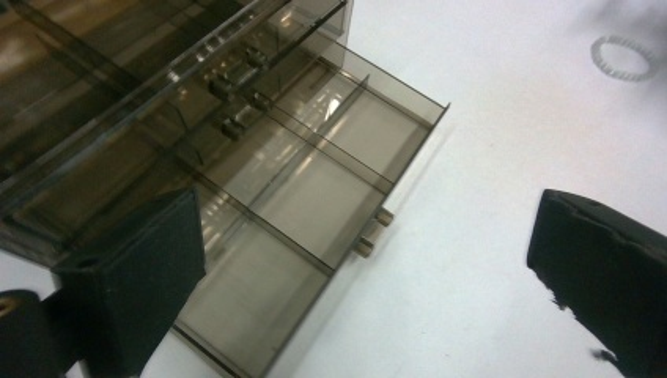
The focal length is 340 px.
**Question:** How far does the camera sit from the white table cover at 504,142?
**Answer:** approx. 27.9 centimetres

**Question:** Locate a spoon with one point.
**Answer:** no spoon in view

